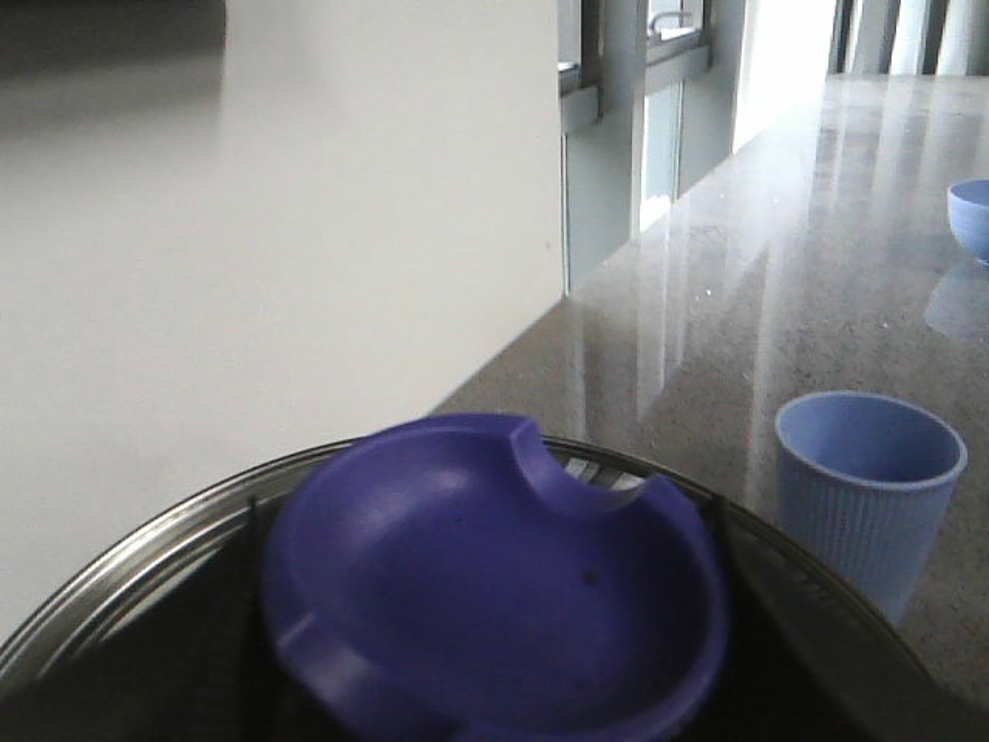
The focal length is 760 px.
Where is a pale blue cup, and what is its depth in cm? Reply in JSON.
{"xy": [870, 464], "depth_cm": 39.9}
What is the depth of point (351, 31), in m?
0.455
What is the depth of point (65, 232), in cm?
32.7
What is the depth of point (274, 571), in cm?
8.8
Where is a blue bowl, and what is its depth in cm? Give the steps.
Location: (458, 591)
Opposite edges: (263, 578), (722, 578)
Apparent size = 722 - 263 = 459 px
Physical size ≈ 5.3 cm
Distance = focal length × physical size / apparent size = 760 × 5.3 / 459 = 8.8 cm
